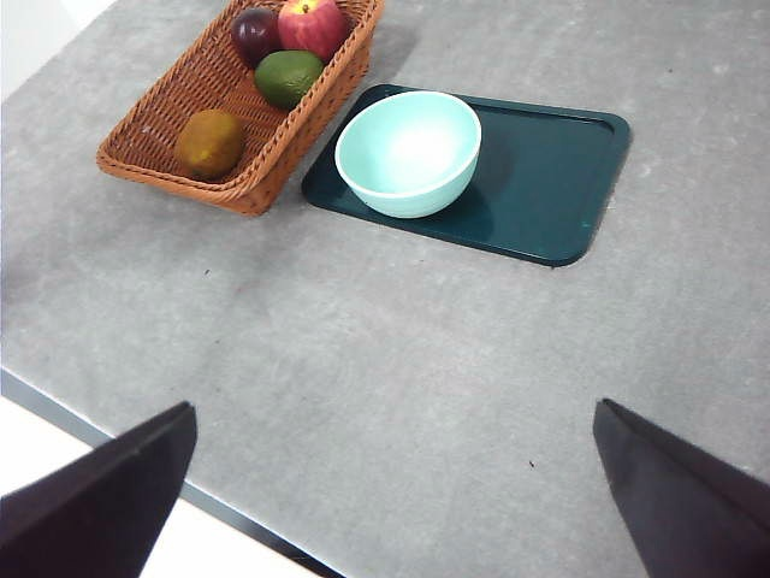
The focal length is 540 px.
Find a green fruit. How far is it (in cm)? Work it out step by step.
Position in the image: (288, 78)
Edge pixels: (266, 99), (305, 50)
Size in pixels = √((305 − 266)² + (99 − 50)²) = 63 px
Actual size ≈ 6.1 cm
Distance from the camera = focal length × actual size ÷ size in pixels = 540 × 6.1 ÷ 63 = 52.3 cm
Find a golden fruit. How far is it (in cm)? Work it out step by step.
Position in the image: (211, 142)
Edge pixels: (178, 137), (241, 152)
Size in pixels = √((241 − 178)² + (152 − 137)²) = 65 px
Actual size ≈ 5.9 cm
Distance from the camera = focal length × actual size ÷ size in pixels = 540 × 5.9 ÷ 65 = 49.0 cm
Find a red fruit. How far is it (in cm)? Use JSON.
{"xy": [312, 25], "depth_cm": 53.6}
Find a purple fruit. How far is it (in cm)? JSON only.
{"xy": [255, 33], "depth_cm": 56.2}
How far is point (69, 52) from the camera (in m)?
0.768
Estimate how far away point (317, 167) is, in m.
0.528
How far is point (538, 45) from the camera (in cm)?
55.5
